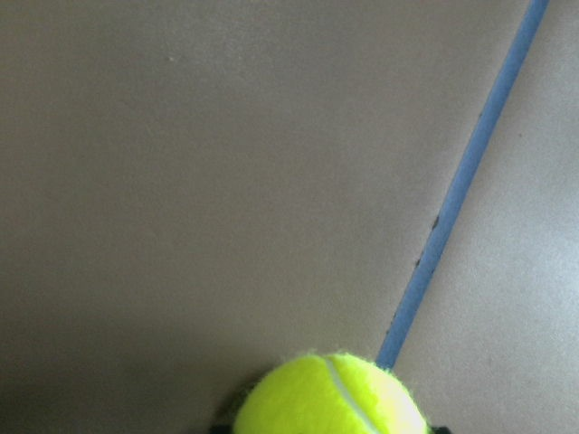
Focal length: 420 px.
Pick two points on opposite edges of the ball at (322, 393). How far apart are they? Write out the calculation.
Actual size ≈ 5.5 cm
Endpoints: (250, 393), (408, 393)
Size in the image = 408 − 250 = 158 px
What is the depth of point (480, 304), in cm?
20.4
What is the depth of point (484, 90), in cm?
19.6
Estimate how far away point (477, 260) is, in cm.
20.1
